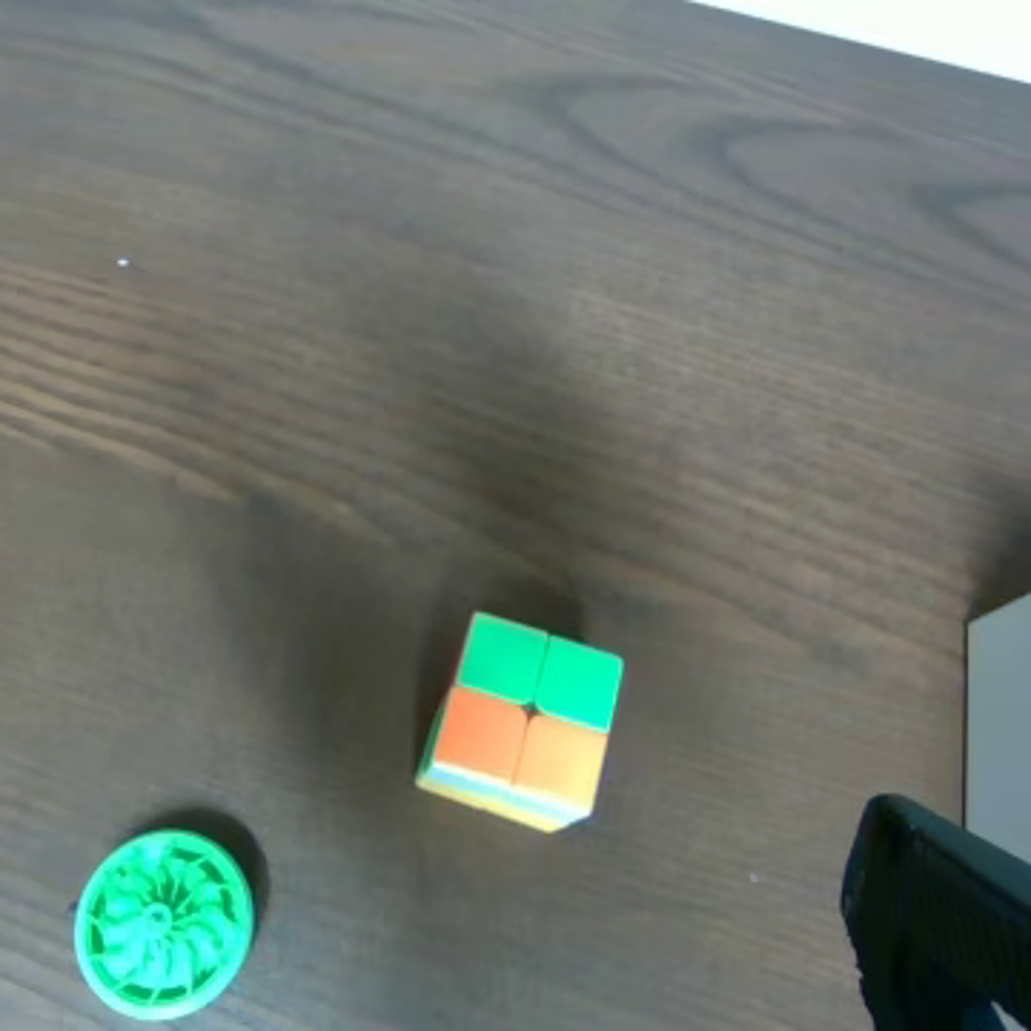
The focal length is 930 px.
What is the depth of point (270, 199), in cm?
41.5
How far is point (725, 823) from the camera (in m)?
0.319
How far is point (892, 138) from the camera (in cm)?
45.7
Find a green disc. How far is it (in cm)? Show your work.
Pixel: (164, 920)
Endpoints: (75, 925), (253, 925)
Apparent span = 253 - 75 = 178 px
Physical span ≈ 5.2 cm
Distance = focal length * physical span / apparent span = 930 * 5.2 / 178 = 27.2 cm
